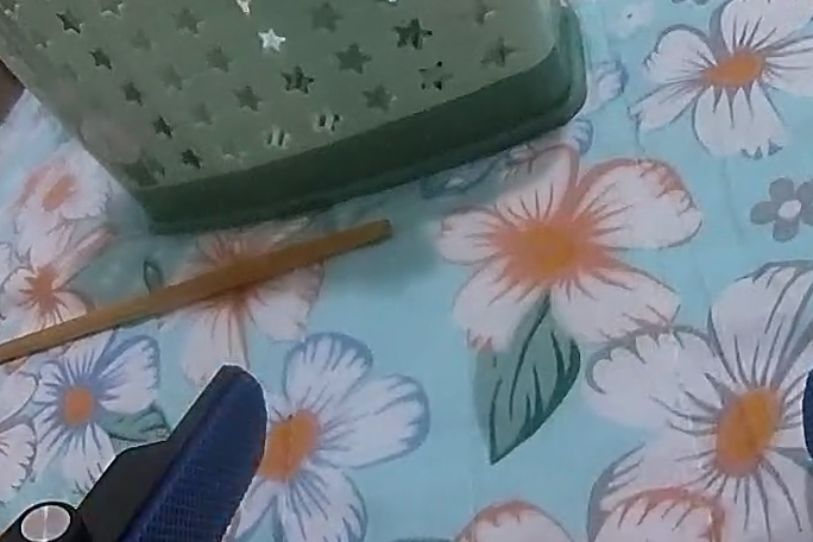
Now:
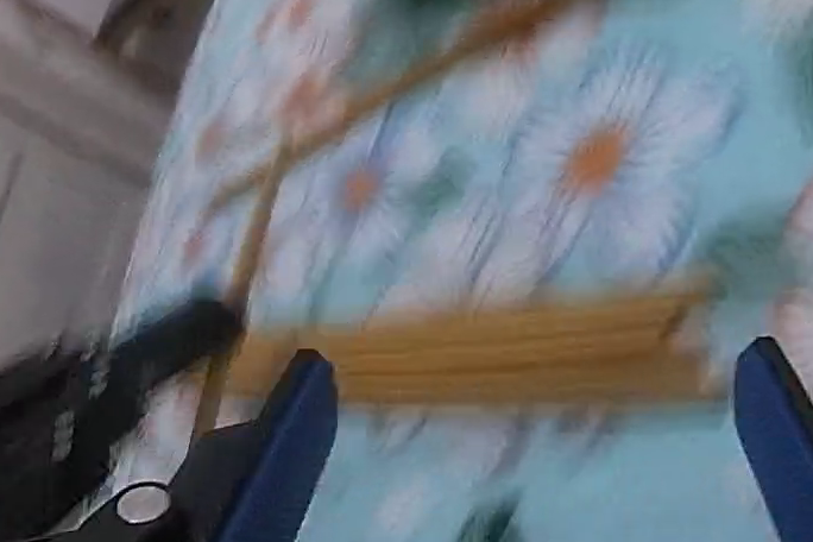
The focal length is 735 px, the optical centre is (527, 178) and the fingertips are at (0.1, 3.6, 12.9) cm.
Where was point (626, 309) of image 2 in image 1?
out of view
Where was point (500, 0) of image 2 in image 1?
[230, 246]
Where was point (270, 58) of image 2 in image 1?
[23, 233]
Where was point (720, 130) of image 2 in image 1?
[408, 440]
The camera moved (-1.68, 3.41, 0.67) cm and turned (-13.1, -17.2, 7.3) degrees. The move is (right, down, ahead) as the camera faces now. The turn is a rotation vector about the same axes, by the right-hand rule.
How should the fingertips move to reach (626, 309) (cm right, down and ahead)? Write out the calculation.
In image 1: out of view, so can't triangulate
Depth by eye ~ 15.7 cm
Right of the camera = (x - centre x) * depth / focal length = (626 - 527) * 15.7 / 735 = 2.1 cm
Down from the camera = (y - centre y) * depth / focal length = (309 - 178) * 15.7 / 735 = 2.8 cm
Offset = (right, down, depth) - fingertips = (2.1, 2.8, 15.7) - (0.1, 3.6, 12.9) = (2.0, -0.8, 2.8) cm
If I closed now, would that point be between the fingertips? no
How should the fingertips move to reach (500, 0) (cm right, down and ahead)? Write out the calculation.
In image 1: (230, 246)
Lens distortion: too large to triangulate
Depth by eye ~ 23.6 cm
Right of the camera = (x - centre x) * depth / focal length = (500 - 527) * 23.6 / 735 = -0.9 cm
Down from the camera = (y - centre y) * depth / focal length = (0 - 178) * 23.6 / 735 = -5.7 cm
Offset = (right, down, depth) - fingertips = (-0.9, -5.7, 23.6) - (0.1, 3.6, 12.9) = (-1.0, -9.3, 10.7) cm
If I closed now, would that point be between the fingertips? no
